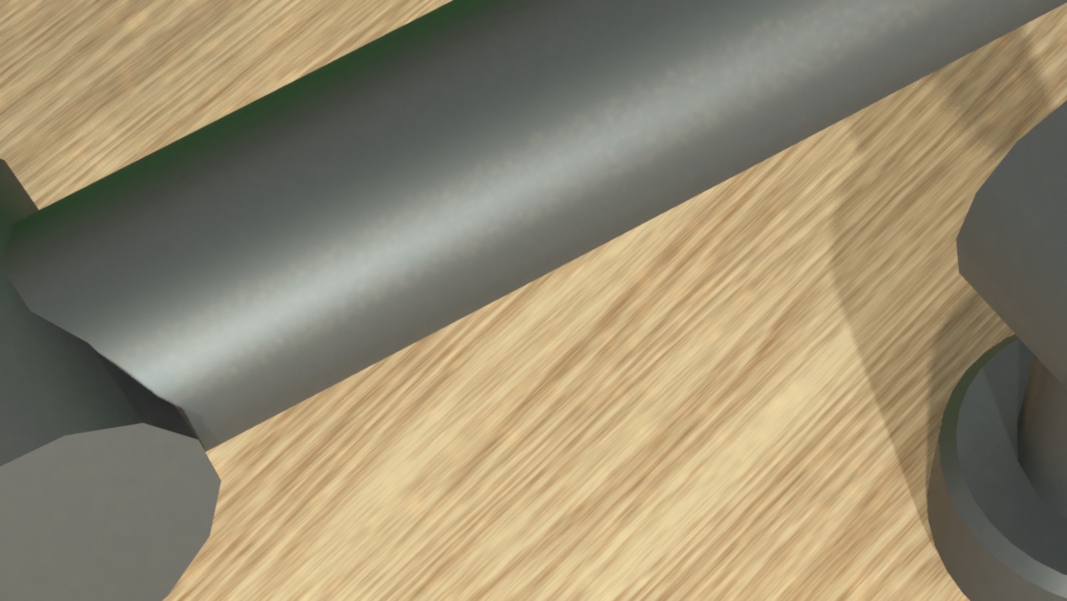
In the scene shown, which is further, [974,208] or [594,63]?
[974,208]

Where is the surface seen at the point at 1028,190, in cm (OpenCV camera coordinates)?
(11.9, -2.7, 70.1)

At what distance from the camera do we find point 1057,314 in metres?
0.698

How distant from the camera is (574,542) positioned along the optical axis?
31.19 inches

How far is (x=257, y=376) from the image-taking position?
1.759ft

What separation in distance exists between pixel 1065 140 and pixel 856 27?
6.64 inches

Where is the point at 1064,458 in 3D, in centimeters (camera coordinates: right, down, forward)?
(13.5, 4.0, 74.2)

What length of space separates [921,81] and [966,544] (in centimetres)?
18.6

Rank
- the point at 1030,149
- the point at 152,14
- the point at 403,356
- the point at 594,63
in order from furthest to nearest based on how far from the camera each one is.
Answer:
the point at 152,14
the point at 403,356
the point at 1030,149
the point at 594,63

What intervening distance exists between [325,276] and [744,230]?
0.344m

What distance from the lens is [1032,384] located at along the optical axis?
75.1 centimetres

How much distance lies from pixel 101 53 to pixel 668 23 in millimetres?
395

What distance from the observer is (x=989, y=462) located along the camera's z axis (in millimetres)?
768

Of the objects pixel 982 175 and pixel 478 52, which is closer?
pixel 478 52

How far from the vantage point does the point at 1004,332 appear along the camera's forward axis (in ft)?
2.750

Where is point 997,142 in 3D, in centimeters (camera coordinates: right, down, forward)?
(14.1, -4.8, 88.2)

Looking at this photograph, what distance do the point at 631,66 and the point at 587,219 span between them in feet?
0.100

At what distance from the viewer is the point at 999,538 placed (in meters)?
0.754

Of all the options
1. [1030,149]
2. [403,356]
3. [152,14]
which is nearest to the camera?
[1030,149]

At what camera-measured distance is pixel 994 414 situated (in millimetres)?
777

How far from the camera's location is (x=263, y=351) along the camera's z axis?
0.533 meters

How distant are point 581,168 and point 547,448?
280 millimetres

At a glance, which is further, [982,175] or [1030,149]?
[982,175]
